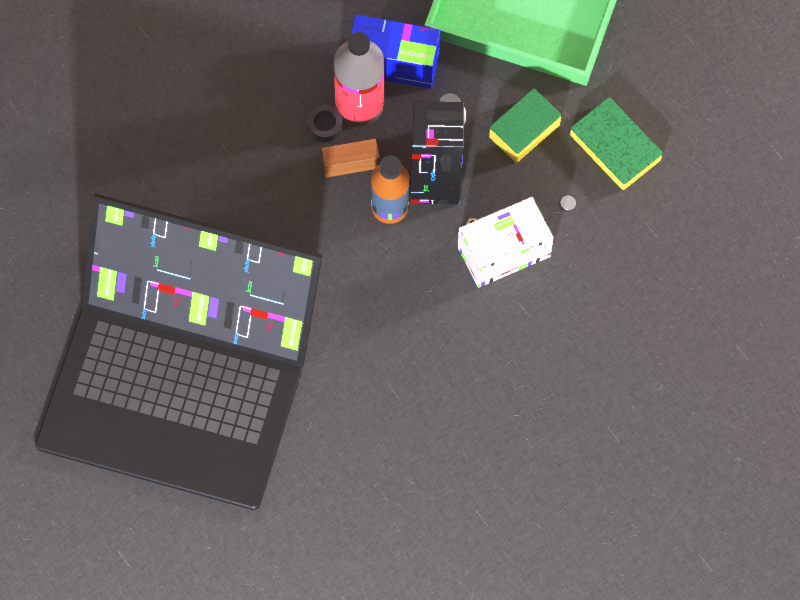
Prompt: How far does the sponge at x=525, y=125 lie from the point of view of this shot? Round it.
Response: 4.2 m from the camera.

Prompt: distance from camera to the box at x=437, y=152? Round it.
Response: I'd estimate 4.0 m.

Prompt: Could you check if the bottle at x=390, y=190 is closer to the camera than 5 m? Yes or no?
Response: yes

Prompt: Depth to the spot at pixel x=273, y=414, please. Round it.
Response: Close to 4.0 m.

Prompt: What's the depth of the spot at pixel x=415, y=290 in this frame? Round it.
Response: Roughly 4.1 m.

